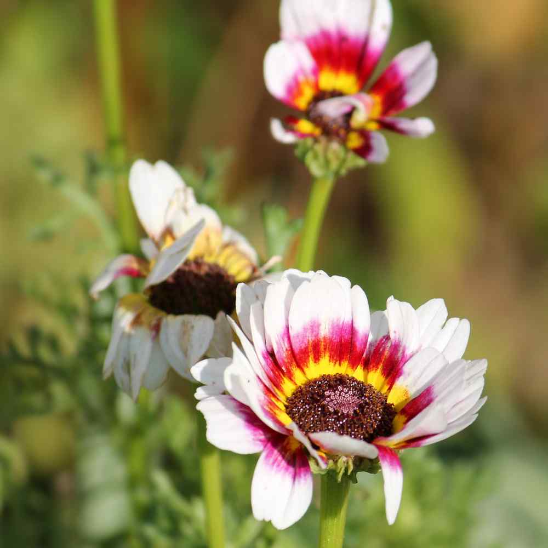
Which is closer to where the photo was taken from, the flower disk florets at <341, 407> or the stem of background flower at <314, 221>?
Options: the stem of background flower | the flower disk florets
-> the flower disk florets
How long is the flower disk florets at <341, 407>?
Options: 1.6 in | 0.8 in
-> 0.8 in
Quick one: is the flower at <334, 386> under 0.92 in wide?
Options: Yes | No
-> No
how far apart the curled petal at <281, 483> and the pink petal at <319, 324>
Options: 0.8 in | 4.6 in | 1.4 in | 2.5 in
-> 1.4 in
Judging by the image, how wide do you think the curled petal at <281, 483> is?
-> 0.4 in
